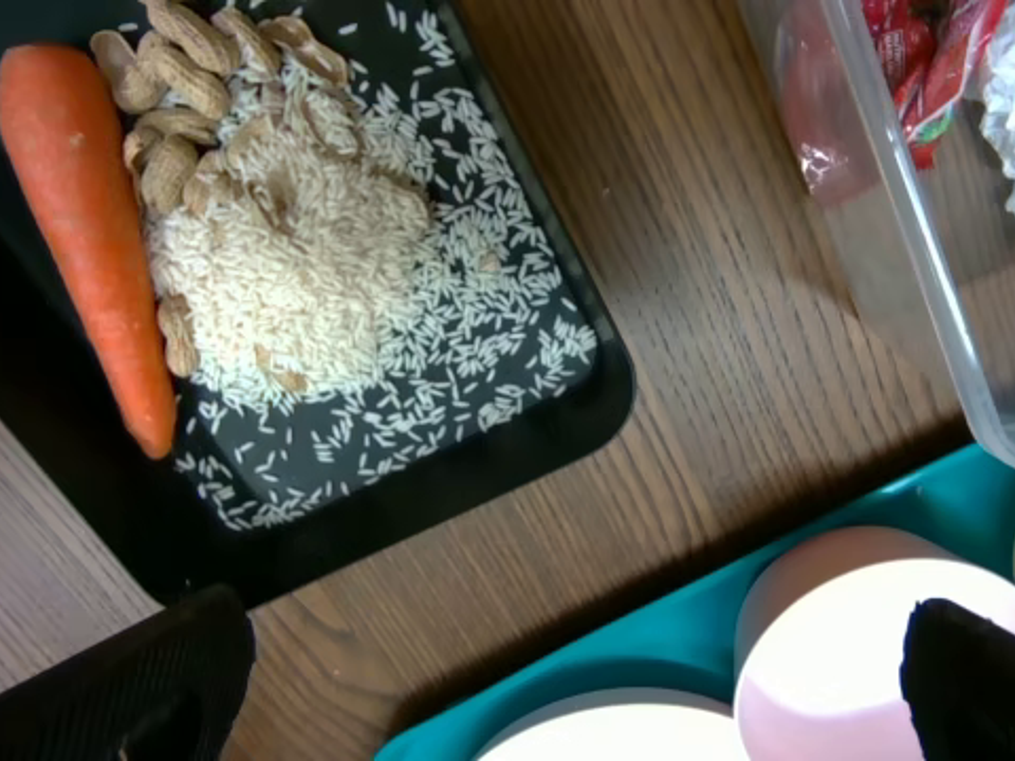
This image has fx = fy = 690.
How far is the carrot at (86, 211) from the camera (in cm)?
21.4
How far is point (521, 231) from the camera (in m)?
0.239
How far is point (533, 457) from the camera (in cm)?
25.3
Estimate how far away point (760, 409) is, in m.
0.268
